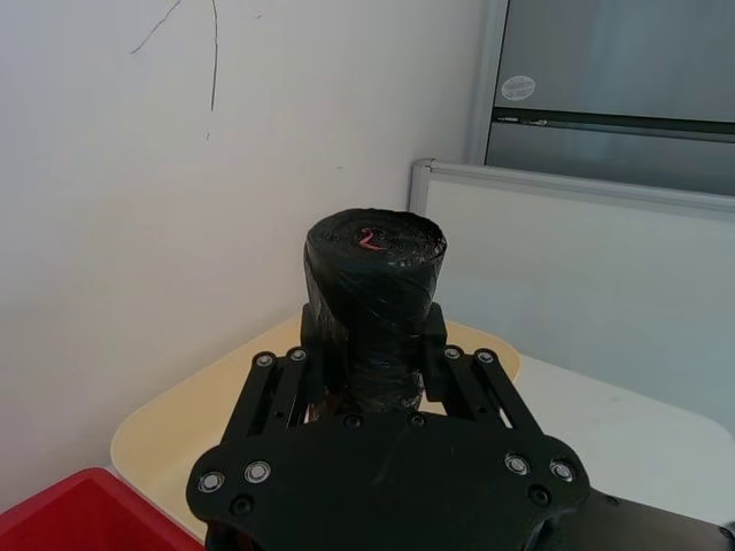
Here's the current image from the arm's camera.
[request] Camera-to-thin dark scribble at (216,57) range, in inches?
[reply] 16.1 inches
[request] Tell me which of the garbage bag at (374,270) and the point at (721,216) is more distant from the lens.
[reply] The point at (721,216)
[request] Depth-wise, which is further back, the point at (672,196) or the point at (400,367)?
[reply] The point at (672,196)
